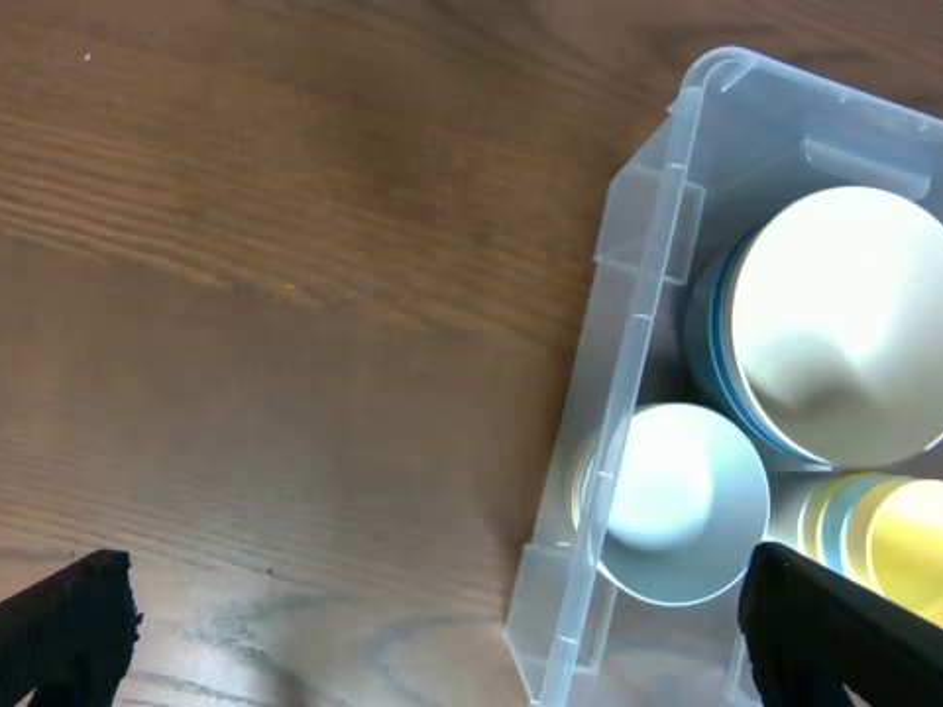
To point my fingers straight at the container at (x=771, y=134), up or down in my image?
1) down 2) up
2)
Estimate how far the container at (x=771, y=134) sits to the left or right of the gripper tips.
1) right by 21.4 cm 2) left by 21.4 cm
1)
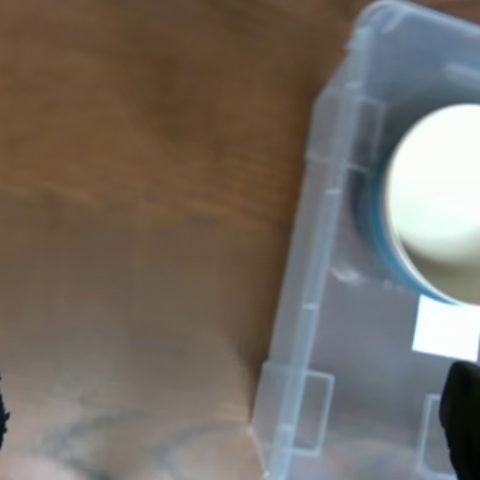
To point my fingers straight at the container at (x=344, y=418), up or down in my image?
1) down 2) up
1)
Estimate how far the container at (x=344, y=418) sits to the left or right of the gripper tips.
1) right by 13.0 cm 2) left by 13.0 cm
1)
